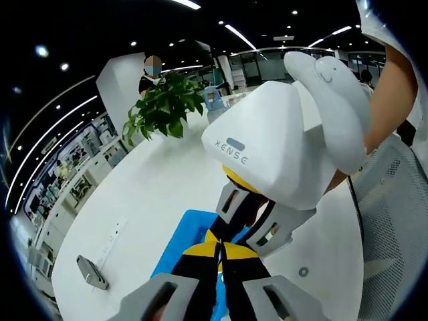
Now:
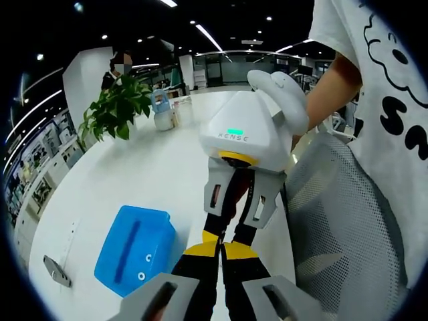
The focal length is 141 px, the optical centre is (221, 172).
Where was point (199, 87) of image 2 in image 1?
[239, 86]
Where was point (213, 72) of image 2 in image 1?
[251, 71]
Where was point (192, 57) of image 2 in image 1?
[228, 57]
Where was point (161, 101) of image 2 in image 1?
[214, 98]
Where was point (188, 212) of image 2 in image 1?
hidden
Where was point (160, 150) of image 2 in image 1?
hidden
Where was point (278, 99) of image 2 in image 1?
moved
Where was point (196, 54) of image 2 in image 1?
[231, 54]
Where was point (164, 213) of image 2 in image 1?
hidden
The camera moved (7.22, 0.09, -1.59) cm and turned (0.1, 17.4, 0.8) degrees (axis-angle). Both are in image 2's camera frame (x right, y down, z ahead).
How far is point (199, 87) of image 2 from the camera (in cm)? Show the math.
In image 1: (239, 86)
Lens distortion: too large to triangulate
Estimated depth: about 532.2 cm
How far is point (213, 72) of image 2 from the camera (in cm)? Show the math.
In image 1: (251, 71)
Lens distortion: too large to triangulate
Estimated depth: about 482.9 cm
